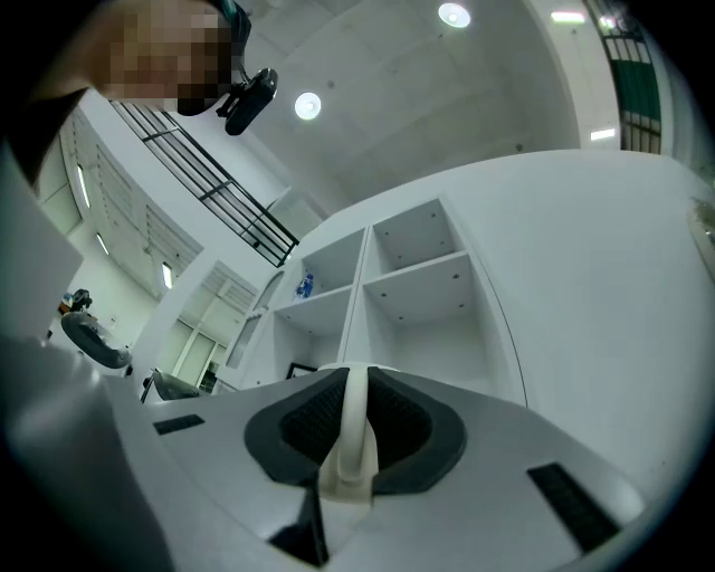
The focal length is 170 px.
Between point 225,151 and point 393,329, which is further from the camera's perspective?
point 225,151

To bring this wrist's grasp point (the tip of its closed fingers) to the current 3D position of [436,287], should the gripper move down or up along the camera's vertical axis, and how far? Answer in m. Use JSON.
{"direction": "up", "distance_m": 0.045}

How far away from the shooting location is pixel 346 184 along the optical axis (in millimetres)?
3526

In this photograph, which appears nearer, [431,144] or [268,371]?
[268,371]

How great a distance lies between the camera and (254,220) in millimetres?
2591

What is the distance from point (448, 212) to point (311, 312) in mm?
543

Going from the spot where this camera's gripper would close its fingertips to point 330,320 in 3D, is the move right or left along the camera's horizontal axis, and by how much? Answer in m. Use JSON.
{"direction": "left", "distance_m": 0.097}

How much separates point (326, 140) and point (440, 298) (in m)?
3.976

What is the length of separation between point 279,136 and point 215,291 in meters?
3.402

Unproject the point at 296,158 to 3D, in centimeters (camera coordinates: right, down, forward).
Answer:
(-136.9, -280.3, 310.0)

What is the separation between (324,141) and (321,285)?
11.872ft

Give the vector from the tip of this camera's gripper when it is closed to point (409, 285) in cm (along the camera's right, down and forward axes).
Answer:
(13.2, -5.1, 29.7)

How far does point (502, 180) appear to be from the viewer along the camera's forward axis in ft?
2.218

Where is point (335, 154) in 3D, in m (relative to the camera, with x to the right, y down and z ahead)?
(-0.485, -2.767, 3.058)

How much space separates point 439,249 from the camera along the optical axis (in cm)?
64.5

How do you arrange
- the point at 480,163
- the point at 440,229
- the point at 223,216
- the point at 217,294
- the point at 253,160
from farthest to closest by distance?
the point at 253,160, the point at 217,294, the point at 223,216, the point at 480,163, the point at 440,229

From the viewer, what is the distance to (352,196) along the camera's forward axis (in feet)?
12.175

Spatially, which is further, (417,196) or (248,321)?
(417,196)

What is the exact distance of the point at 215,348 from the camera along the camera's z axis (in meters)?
4.162

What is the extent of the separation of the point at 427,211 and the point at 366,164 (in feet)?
11.448

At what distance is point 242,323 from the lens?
731 millimetres

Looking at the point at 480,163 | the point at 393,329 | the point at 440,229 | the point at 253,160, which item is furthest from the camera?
the point at 253,160

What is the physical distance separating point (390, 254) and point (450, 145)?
12.195 ft

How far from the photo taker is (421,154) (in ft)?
9.347

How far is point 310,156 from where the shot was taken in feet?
10.157

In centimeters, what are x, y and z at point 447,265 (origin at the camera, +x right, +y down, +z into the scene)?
(19.3, -4.2, 34.1)

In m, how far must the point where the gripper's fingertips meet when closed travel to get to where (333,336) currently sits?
0.621
